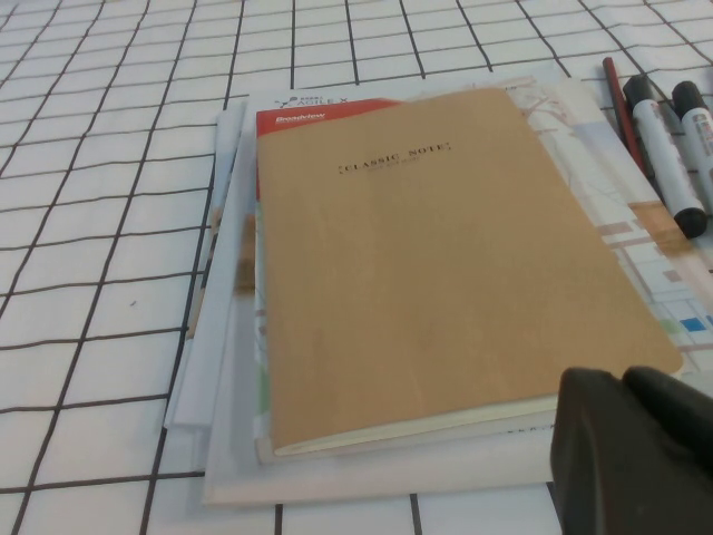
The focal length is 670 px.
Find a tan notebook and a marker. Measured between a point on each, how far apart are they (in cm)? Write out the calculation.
Tan notebook: at (441, 275), depth ≈ 27.5 cm
Marker: at (682, 201), depth ≈ 32.7 cm
Offset in the image plane ≈ 12.7 cm
Depth offset = 32.7 − 27.5 = 5.2 cm
Straight-line distance = √(offset in the image plane² + depth offset²) = √(12.7² + 5.2²) = 13.7 cm
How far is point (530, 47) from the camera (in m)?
0.503
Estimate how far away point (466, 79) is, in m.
0.472
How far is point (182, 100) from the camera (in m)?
0.494
